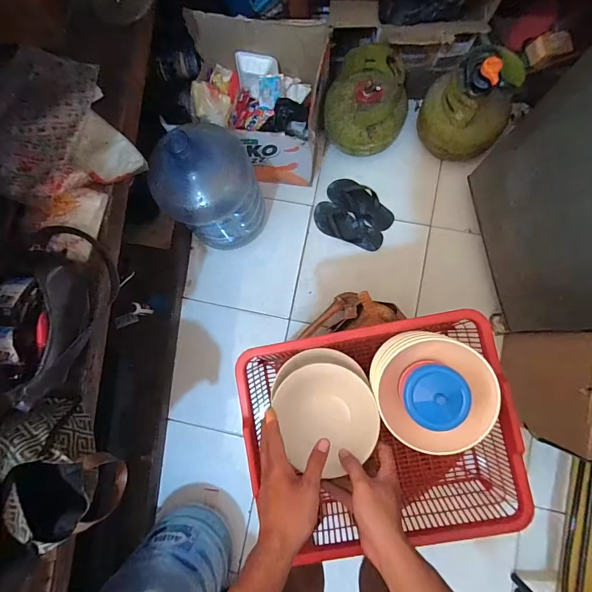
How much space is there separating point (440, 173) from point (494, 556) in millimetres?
1209

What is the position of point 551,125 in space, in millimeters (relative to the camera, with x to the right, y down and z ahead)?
(523, -352, 731)

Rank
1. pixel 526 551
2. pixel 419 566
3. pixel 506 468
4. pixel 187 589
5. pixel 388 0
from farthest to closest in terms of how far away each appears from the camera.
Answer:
pixel 526 551 > pixel 388 0 > pixel 187 589 > pixel 506 468 > pixel 419 566

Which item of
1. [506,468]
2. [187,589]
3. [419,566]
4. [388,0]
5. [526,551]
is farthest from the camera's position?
[526,551]

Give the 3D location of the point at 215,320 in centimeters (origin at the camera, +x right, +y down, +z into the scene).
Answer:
(-28.0, 8.4, 123.6)

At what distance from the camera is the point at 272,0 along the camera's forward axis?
1.063m

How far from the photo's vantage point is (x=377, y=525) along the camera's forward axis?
0.415m

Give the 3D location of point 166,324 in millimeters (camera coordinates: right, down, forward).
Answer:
(-426, 93, 1162)

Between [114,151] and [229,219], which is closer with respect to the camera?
[114,151]

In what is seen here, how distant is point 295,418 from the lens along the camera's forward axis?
0.554m

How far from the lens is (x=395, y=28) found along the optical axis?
0.936 m

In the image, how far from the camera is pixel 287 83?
106.9cm

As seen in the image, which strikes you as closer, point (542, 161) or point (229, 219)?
point (542, 161)

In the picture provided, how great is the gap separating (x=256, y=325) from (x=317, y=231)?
0.384 metres

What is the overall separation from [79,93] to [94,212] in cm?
26.6

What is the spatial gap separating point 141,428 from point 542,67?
164.6 centimetres

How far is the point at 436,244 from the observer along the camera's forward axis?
1168mm

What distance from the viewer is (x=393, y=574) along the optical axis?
1.260 ft

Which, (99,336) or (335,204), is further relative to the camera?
(335,204)

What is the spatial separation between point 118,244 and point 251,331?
1.785 feet

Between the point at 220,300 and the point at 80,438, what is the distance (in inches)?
24.88

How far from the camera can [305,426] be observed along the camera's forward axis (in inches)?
21.86

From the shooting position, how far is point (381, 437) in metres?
0.518
